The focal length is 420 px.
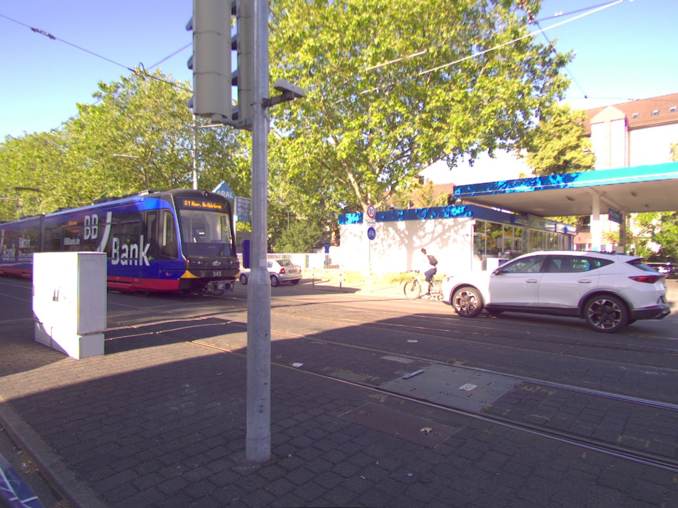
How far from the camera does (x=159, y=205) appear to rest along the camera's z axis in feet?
41.5

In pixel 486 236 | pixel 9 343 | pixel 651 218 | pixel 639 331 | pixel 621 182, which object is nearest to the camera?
pixel 9 343

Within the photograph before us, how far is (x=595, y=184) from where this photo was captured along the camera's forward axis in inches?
778

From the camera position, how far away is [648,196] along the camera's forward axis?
950 inches

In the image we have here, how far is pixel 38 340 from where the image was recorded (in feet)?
21.3

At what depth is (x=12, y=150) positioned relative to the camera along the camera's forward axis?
4809cm

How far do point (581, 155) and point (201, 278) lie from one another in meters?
51.0

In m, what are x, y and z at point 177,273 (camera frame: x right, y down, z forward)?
(-4.63, 0.54, 12.04)

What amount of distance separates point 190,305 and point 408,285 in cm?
1129

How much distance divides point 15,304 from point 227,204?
264 inches

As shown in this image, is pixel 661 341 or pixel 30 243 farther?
pixel 30 243

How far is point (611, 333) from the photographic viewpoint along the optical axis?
25.2 feet

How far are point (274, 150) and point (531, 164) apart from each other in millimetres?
57725

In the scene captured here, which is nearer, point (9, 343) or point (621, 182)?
point (9, 343)

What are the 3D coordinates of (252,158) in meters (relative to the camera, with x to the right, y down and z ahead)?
(-0.58, -0.63, 2.82)

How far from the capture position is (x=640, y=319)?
7.47 meters

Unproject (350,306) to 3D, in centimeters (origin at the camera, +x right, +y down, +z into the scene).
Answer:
(29, 139, 1146)

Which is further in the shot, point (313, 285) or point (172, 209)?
point (313, 285)

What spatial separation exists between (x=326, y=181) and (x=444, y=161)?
7474mm

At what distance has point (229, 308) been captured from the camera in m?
11.1

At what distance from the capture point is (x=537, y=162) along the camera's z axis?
5174cm

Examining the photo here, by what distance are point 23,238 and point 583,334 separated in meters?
26.2

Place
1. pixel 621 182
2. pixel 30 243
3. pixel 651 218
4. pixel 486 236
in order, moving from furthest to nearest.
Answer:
pixel 651 218 → pixel 486 236 → pixel 30 243 → pixel 621 182
